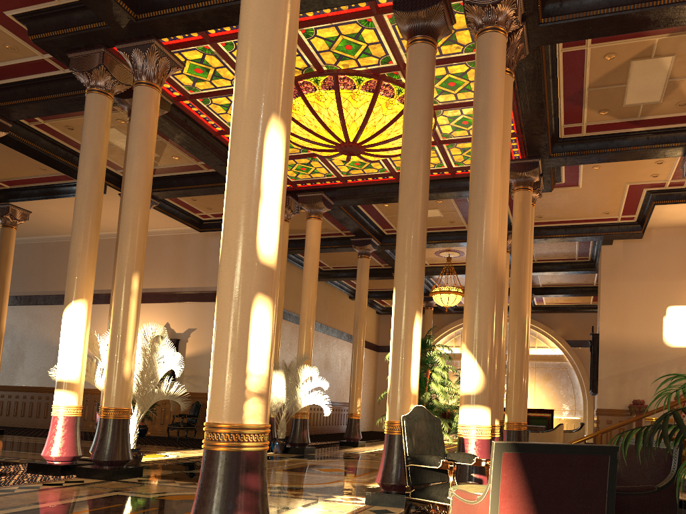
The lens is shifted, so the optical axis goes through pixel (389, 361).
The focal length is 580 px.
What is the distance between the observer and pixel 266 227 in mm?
3297

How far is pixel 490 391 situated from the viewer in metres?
6.27

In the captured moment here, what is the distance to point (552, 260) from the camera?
63.1ft

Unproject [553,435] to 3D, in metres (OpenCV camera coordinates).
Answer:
(3.98, 1.80, 14.03)

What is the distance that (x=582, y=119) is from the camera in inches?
397

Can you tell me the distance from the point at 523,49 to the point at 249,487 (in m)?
6.91

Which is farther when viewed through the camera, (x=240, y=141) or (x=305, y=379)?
(x=305, y=379)

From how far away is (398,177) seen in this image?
42.2 ft

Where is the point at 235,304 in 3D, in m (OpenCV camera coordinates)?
(-0.85, -0.31, 3.22)

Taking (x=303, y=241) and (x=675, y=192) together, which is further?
(x=303, y=241)

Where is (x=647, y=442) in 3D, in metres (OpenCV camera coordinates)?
(1.18, 0.37, 2.64)

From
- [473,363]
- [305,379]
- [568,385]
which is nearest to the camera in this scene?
[473,363]

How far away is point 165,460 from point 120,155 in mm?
6745

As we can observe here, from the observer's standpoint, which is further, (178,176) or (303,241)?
(303,241)

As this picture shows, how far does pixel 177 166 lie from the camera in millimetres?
12753

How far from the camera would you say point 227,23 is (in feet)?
24.5

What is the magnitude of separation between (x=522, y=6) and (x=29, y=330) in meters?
18.4

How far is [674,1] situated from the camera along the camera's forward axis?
22.3ft

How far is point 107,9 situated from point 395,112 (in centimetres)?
425

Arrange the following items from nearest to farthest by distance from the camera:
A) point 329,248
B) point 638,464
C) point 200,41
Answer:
point 638,464 → point 200,41 → point 329,248

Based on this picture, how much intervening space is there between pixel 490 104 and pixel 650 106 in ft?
15.2

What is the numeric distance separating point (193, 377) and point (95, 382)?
894cm

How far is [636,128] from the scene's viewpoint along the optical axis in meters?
10.3
